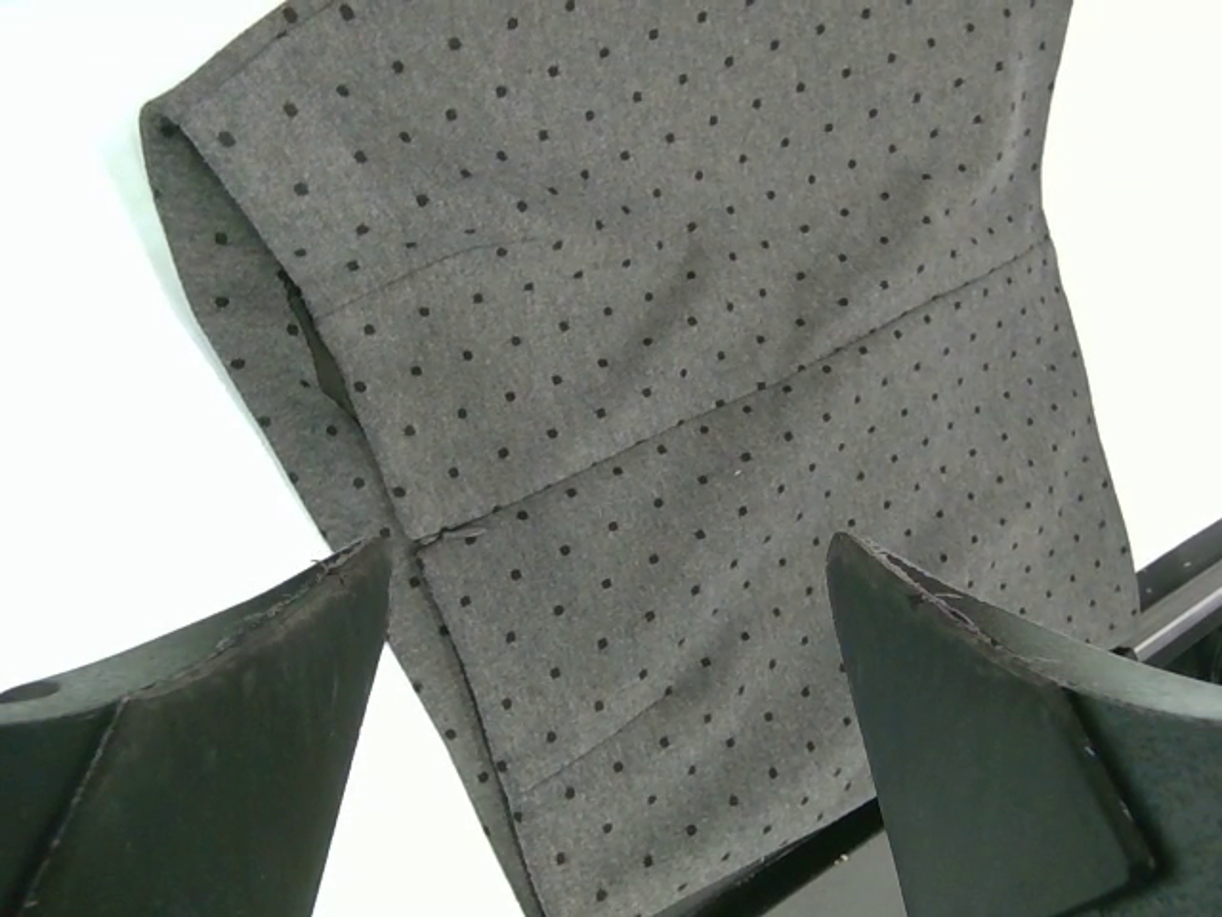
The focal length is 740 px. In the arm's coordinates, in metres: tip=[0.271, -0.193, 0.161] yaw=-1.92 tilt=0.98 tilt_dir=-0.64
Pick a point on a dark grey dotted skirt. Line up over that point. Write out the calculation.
Dark grey dotted skirt: at (669, 287)
Going straight down, the gripper lands at: (466, 519)
Gap right in the image ≈ 0.088 m
Gap up in the image ≈ 0.097 m
Image right, in the arm's axes = (cos(yaw), sin(yaw)) = (cos(-1.92), sin(-1.92)) = (-0.342, -0.940)
Image up, in the arm's axes = (-sin(yaw), cos(yaw)) = (0.940, -0.342)
Move = gap right × image right + gap up × image up = 0.088 × (-0.342, -0.940) + 0.097 × (0.940, -0.342) = (0.061, -0.116) m
Target = tip + move = (0.271, -0.193) + (0.061, -0.116) = (0.332, -0.309) m
Length of the move = √(0.061² + (-0.116)²) = 0.131 m
Already lined up (within 0.02 m)? 0.131 ≥ 0.02, so no
